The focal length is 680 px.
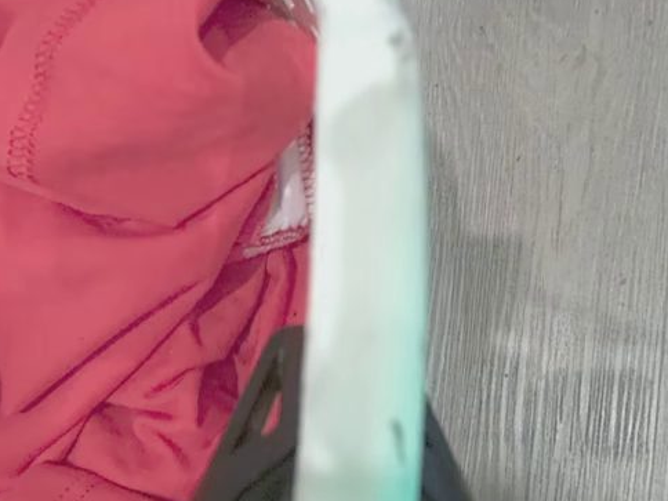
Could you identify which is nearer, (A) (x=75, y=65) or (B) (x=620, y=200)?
(A) (x=75, y=65)

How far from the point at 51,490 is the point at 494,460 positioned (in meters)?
0.26

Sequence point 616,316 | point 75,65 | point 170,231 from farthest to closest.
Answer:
point 616,316 > point 170,231 > point 75,65

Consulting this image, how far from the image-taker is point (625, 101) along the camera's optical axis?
39.1cm

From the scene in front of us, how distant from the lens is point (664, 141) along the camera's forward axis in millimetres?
386

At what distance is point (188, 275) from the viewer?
152 millimetres

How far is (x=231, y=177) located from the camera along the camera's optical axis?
0.15m

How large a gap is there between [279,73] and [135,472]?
105 mm

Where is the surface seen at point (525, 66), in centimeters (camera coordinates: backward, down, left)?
(-39.9, -10.8, -11.1)

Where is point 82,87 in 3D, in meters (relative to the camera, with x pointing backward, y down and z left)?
(-0.126, -0.031, 0.048)

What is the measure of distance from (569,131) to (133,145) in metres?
0.32

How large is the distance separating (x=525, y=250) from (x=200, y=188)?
0.28 metres

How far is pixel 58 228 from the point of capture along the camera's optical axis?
0.15 m

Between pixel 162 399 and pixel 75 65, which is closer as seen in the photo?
pixel 75 65

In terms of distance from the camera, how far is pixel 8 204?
5.86 inches

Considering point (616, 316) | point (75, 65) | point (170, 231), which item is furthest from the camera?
point (616, 316)

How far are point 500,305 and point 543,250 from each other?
0.130ft

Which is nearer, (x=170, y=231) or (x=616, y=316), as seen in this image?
(x=170, y=231)

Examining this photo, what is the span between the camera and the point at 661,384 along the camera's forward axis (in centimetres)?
37.3

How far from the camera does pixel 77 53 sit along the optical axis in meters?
0.12

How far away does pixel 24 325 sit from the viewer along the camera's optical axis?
0.15 m

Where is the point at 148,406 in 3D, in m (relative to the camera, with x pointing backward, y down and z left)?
(-0.168, 0.038, 0.046)

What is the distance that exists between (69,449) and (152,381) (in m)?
0.03
